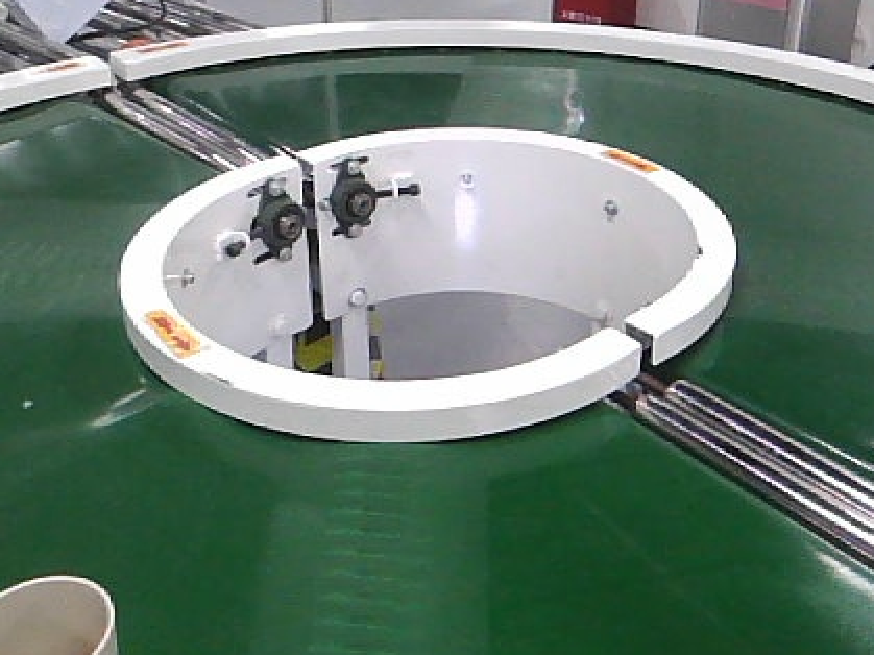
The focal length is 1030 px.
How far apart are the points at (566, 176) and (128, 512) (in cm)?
71.7
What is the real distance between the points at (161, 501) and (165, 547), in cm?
5.1
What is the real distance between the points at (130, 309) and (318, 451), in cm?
26.6
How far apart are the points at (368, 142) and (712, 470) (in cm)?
67.9
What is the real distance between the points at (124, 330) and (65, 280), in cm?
15.0
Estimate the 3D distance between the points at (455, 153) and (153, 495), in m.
0.68
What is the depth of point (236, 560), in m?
0.72
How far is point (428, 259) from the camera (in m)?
1.41
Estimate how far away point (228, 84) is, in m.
1.75
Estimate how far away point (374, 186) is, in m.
1.32
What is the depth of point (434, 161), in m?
1.34
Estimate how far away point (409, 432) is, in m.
0.81
